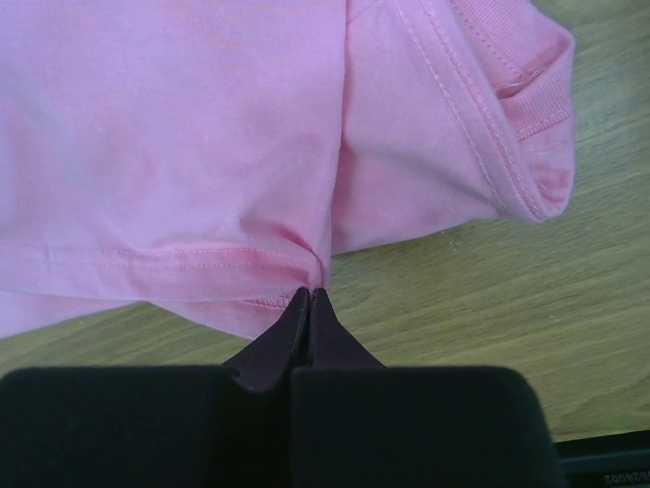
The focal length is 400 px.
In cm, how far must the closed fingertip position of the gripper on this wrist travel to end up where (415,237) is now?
4.8

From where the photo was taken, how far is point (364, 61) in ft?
0.423

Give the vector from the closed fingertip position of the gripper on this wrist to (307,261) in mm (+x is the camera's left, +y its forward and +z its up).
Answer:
(2, 3, 14)

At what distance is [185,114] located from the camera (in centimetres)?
14.7

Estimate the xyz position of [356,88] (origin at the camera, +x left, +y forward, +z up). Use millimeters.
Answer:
(-10, 133, 53)

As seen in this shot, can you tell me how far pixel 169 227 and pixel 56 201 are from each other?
0.189 feet

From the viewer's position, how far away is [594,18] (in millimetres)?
122

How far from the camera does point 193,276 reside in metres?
0.164

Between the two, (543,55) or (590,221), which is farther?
(590,221)

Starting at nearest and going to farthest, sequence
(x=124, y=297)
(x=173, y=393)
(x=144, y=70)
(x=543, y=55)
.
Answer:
(x=173, y=393) → (x=543, y=55) → (x=144, y=70) → (x=124, y=297)

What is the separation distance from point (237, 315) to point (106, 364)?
0.120 meters

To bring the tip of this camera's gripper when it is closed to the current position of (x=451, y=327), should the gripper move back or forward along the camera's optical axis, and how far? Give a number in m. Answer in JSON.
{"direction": "forward", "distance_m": 0.030}

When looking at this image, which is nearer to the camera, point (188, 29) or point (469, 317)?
point (188, 29)

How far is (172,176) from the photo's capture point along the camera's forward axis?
15.5 cm

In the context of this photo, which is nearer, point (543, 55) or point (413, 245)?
point (543, 55)

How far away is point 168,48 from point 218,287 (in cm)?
9.0

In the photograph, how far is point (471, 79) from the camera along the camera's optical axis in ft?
0.385

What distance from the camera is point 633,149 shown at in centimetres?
13.5

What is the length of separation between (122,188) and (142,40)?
0.189 feet

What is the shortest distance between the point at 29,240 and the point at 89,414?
194 millimetres

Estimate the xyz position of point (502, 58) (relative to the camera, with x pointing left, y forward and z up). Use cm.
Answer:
(-5.6, 12.6, 6.0)

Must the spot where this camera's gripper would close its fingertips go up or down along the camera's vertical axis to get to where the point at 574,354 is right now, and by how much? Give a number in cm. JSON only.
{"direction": "down", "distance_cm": 2.8}

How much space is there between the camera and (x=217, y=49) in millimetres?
137

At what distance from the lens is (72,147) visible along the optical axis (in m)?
0.159

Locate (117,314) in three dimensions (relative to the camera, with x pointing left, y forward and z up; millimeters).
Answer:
(113, 212, -37)

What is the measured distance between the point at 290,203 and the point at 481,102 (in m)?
0.072

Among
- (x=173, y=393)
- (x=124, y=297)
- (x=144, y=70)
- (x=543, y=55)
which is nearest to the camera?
(x=173, y=393)
